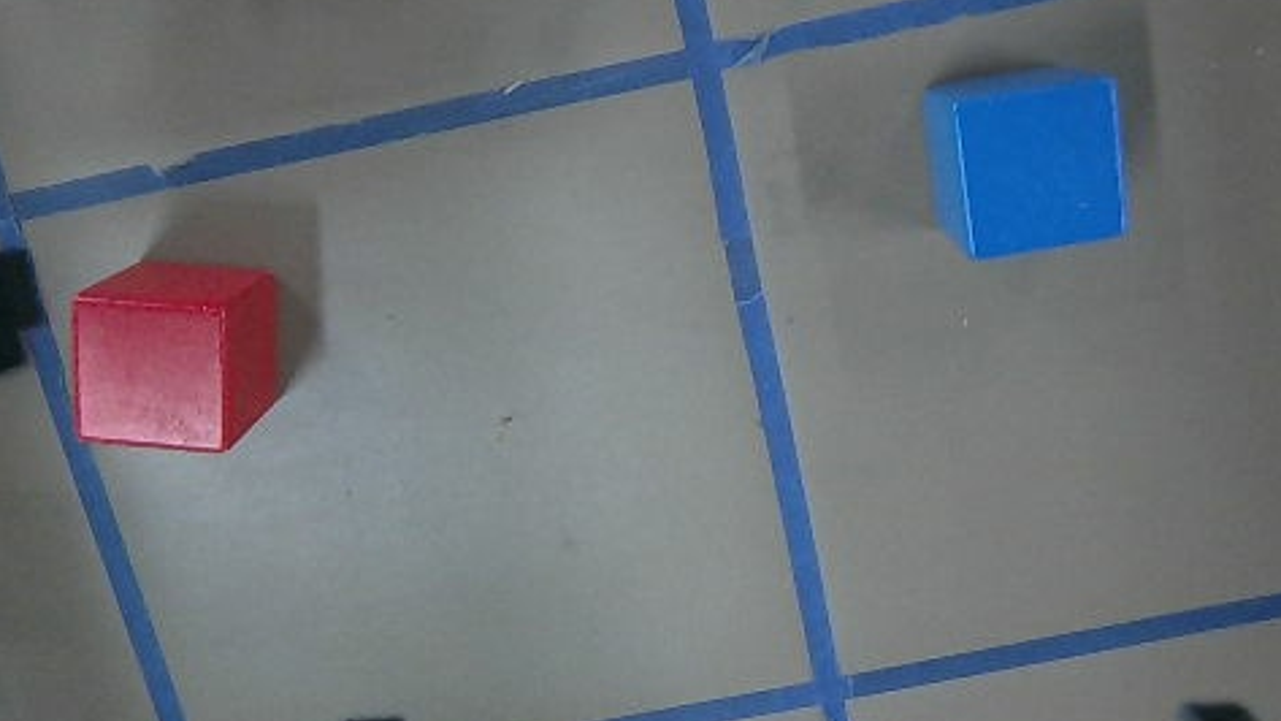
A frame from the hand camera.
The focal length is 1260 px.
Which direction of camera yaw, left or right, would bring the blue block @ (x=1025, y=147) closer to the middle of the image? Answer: Right.
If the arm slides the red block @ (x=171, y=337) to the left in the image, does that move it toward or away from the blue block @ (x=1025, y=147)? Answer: Away from.
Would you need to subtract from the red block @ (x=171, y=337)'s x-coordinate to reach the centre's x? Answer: No.
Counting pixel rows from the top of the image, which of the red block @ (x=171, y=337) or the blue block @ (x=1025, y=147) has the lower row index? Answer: The blue block.
